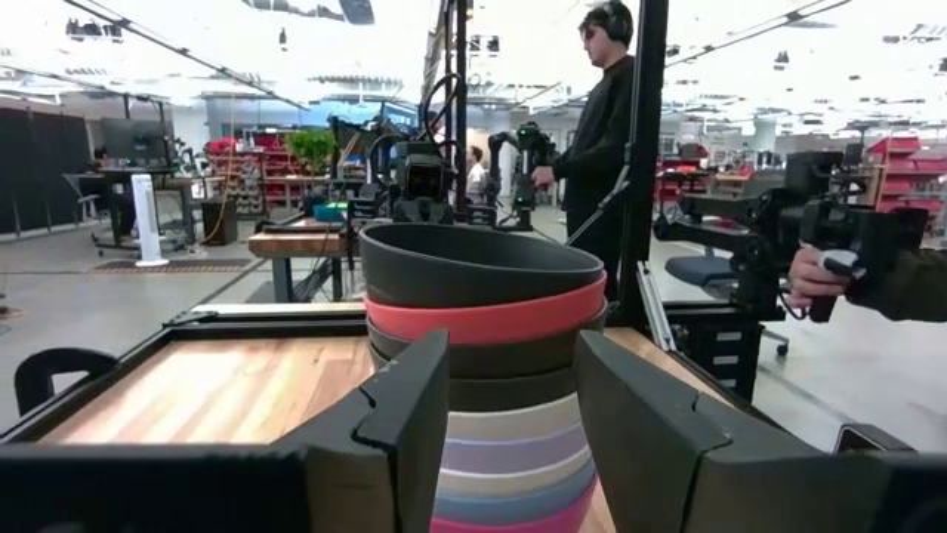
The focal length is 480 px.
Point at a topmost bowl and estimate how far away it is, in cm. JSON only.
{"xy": [435, 267], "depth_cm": 23.3}
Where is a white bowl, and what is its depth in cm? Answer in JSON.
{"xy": [530, 422], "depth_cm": 25.0}
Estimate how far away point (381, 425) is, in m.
0.064
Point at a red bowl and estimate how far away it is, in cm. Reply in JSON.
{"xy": [511, 323], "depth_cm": 23.5}
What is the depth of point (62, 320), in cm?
334.2
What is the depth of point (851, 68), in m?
5.120
